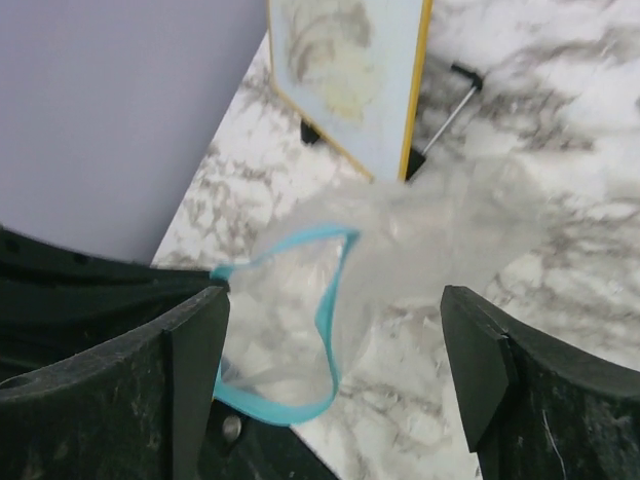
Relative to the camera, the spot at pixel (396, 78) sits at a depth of 37.5 centimetres.
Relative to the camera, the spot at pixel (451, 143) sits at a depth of 44.9 centimetres.
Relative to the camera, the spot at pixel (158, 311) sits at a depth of 26.6 centimetres.
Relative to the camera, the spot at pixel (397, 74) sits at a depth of 37.2 centimetres.
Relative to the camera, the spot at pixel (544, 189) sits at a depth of 37.6 centimetres.
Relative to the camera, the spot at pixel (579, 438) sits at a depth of 6.0 centimetres.
